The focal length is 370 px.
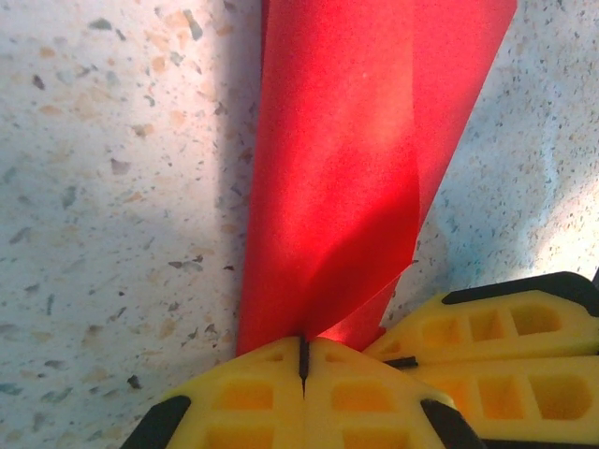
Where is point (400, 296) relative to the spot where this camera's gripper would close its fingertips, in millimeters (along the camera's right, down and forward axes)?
(31, -11, 22)

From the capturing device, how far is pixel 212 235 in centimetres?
7.4

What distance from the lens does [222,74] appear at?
0.07 meters

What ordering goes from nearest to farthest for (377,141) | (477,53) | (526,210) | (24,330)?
(24,330) < (377,141) < (477,53) < (526,210)

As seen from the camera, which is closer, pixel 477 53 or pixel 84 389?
pixel 84 389

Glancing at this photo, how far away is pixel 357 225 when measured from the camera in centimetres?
8.6

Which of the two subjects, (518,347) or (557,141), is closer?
(518,347)

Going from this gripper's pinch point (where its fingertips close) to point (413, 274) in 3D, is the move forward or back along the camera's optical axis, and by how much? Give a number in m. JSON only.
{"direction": "forward", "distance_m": 0.023}

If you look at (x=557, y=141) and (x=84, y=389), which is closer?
(x=84, y=389)

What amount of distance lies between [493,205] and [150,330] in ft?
0.40

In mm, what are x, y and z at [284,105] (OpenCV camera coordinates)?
(-3, -22, 68)

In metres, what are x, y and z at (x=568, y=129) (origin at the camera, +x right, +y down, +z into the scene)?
(0.114, -0.040, 0.153)

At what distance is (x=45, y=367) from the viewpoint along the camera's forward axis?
0.06 m

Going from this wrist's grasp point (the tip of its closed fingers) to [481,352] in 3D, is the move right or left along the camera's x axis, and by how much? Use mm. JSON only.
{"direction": "right", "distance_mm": 45}

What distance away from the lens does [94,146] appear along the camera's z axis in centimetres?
5.9

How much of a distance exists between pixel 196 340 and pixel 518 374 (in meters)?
0.07

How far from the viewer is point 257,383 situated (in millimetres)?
70

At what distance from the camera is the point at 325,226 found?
8.1 centimetres

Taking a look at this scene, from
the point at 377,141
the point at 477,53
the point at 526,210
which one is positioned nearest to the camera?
the point at 377,141

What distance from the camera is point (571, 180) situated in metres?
0.17

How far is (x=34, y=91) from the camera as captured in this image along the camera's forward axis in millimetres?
53

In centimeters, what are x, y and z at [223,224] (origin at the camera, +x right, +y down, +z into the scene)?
(-1.6, 0.0, 7.5)

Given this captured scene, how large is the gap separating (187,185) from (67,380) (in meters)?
0.04

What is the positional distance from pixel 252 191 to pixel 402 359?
0.06m

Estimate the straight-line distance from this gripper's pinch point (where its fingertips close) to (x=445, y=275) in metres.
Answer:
0.06

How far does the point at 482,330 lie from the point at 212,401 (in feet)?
0.25
